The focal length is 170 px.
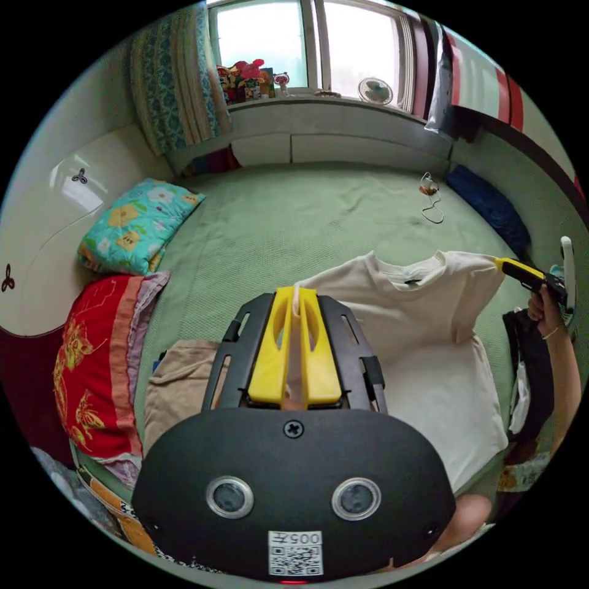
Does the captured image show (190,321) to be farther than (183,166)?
No

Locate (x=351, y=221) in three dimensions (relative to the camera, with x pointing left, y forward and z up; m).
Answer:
(-0.218, 0.639, 0.317)

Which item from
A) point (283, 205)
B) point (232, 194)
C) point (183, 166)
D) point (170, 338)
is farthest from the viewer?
point (183, 166)

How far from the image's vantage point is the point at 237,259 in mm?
539

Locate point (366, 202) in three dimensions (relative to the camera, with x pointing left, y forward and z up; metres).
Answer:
(-0.345, 0.742, 0.485)

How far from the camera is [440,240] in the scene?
57.7cm

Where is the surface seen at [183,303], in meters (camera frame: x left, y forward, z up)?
(0.351, 0.461, -0.012)

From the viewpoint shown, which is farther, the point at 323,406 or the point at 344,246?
the point at 344,246

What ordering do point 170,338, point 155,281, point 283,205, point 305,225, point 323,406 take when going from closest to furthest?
point 323,406 < point 170,338 < point 155,281 < point 305,225 < point 283,205

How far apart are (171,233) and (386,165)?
1650 mm

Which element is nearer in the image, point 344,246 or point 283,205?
point 344,246

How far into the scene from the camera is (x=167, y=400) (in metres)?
0.265

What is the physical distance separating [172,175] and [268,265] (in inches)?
56.81

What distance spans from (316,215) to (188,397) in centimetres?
73.2

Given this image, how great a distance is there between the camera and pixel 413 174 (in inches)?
41.14

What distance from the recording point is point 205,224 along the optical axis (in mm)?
672

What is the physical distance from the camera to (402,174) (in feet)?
3.334

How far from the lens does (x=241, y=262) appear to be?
21.00 inches

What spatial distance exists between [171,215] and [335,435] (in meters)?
0.941

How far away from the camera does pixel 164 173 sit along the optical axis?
37.80 inches

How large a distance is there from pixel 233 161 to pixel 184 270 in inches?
43.11

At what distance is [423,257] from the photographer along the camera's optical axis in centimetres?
52.0

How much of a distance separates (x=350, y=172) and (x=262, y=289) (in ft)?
3.574
